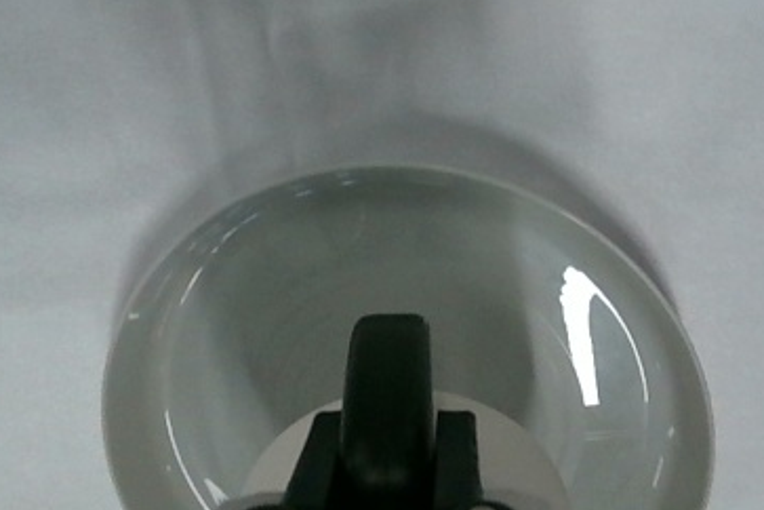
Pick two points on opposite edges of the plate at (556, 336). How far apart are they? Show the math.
True span ≈ 17.4 cm
Edges: (111, 360), (691, 348)
Span in the image = √((691 - 111)² + (360 - 348)²) = 580 px
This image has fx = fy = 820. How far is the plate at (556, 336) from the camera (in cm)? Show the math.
Depth = focal length · true span / span in the image = 820 · 17.4 / 580 = 24.6 cm
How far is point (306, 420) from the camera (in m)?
0.19
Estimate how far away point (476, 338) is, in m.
0.24
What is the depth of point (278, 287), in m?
0.24
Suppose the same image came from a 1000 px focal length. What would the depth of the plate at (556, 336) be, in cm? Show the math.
Depth = focal length · true span / span in the image = 1000 · 17.4 / 580 = 30.0 cm
